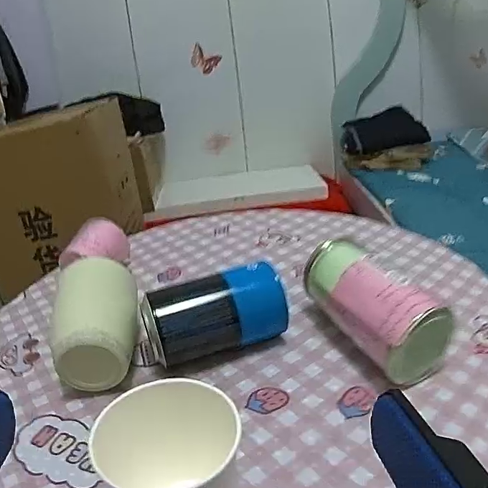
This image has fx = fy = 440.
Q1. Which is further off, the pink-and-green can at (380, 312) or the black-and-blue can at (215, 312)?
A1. The black-and-blue can is the more distant one.

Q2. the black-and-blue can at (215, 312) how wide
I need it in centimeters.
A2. About 6.4 centimeters, judging by the image.

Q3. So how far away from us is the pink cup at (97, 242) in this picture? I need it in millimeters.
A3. Looks like 504 millimeters.

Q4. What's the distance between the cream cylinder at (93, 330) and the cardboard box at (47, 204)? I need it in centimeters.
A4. It comes to 91.9 centimeters.

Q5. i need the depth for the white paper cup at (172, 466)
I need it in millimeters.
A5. 223 millimeters.

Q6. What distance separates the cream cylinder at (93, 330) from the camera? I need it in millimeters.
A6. 327 millimeters from the camera.

